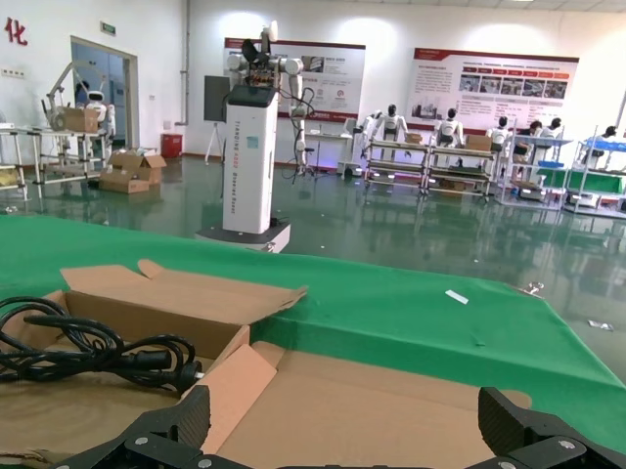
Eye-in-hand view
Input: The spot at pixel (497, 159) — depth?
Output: Estimated at 5.90 m.
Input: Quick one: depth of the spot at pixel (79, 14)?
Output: Around 4.80 m.
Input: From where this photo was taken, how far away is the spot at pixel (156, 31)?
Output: It's roughly 5.94 m from the lens.
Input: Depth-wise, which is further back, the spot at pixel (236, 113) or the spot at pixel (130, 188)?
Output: The spot at pixel (130, 188).
